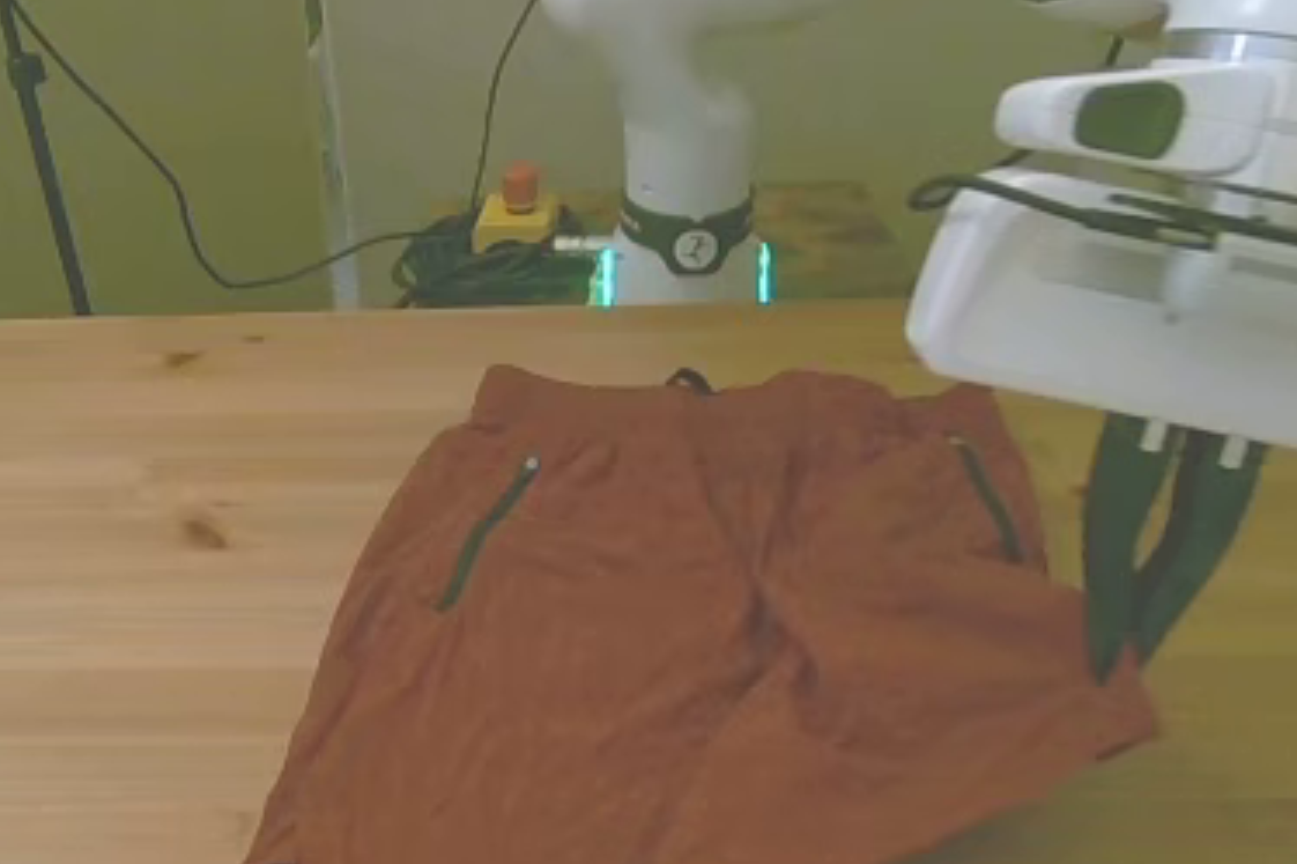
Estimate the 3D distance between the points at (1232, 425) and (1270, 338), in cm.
3.1
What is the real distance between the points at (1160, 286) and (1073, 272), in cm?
2.9
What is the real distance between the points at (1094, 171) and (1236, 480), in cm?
12.0
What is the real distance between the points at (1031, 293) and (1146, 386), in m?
0.049
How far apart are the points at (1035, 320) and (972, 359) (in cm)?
2.3
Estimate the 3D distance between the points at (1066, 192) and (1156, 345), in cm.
6.1
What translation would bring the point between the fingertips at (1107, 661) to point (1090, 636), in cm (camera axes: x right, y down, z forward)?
-0.9, -1.0, -0.7
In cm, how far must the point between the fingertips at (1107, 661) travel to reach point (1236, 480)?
7.9
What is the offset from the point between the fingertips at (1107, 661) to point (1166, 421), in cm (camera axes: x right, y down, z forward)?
0.6, -8.7, -3.0
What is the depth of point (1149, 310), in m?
0.449
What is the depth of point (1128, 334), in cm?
45.1
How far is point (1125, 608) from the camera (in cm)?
47.6
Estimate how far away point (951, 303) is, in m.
0.456
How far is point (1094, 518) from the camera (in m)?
0.487
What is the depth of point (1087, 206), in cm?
44.2
